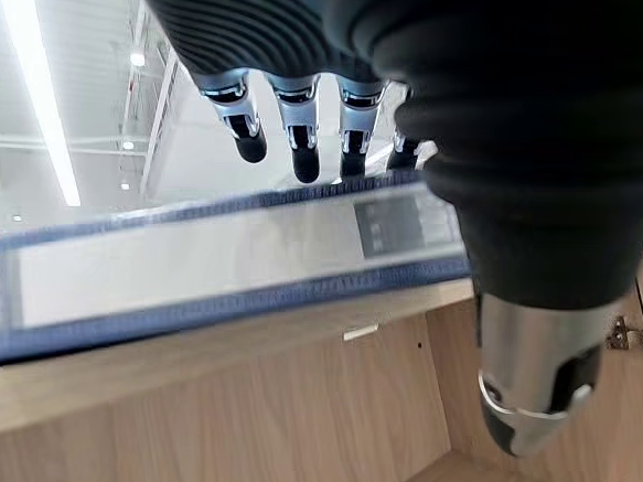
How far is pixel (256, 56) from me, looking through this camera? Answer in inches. 3.6in
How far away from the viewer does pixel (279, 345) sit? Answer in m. 0.130m
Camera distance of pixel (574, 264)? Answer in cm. 6.1cm
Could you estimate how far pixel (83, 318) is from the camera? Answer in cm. 10.7cm
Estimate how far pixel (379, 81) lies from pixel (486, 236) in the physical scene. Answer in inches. 2.8in
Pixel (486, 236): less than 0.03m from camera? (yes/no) no
